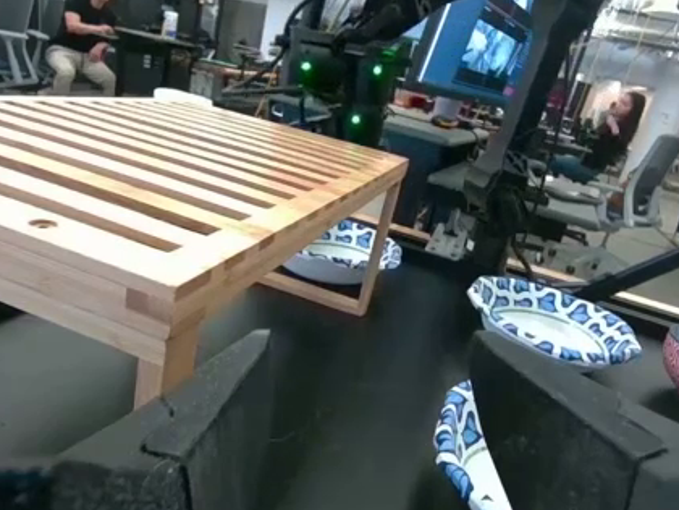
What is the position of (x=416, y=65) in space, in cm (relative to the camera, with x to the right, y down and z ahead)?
(13.7, -34.1, 94.9)

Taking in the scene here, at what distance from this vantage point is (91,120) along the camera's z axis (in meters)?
0.335

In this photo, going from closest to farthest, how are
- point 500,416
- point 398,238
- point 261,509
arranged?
point 500,416 → point 261,509 → point 398,238

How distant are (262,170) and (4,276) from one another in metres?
0.164

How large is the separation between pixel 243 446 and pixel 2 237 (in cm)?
13.5

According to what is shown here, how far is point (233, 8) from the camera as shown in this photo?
4.162 meters

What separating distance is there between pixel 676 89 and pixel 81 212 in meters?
4.558

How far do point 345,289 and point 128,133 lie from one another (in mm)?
318

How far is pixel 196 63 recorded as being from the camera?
13.303ft

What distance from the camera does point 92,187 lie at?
0.219 m

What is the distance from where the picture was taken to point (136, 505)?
1.78 inches

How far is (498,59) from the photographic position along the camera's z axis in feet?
3.615

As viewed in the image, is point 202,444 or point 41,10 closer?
point 202,444

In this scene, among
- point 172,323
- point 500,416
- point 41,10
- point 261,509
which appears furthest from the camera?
point 41,10

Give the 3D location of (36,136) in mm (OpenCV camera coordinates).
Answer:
(-161, -62, 272)

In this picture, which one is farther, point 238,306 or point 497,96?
point 497,96

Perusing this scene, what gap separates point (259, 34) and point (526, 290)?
4059 mm

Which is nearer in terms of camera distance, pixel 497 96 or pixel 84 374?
pixel 84 374

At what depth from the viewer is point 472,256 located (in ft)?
2.494

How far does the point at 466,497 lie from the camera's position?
0.291 metres

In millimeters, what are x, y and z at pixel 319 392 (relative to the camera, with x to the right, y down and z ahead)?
(-16, 107, 405)

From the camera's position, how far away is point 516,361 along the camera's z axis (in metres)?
0.089

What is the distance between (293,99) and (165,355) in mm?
501
